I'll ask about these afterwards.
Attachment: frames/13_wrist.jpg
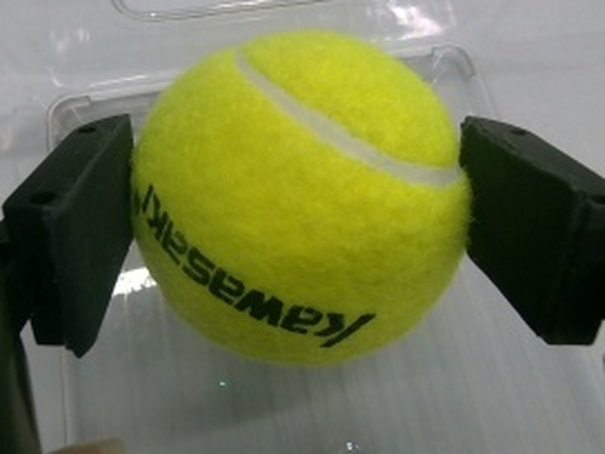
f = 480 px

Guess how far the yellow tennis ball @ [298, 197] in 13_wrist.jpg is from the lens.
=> From the look of it, the yellow tennis ball @ [298, 197] in 13_wrist.jpg is 8.1cm from the camera.
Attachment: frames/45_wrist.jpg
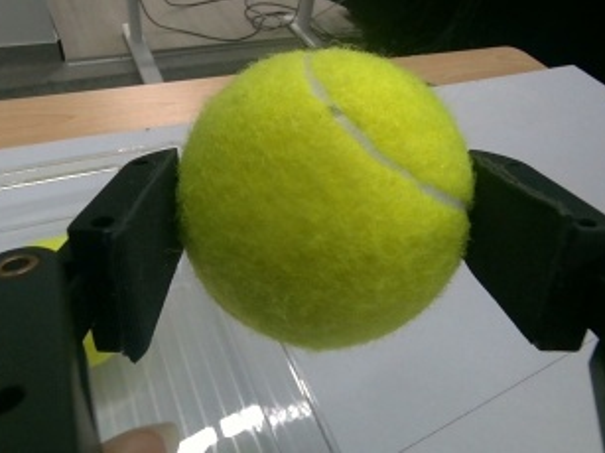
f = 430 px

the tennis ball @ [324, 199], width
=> The width across the tennis ball @ [324, 199] works out to 6.7cm.
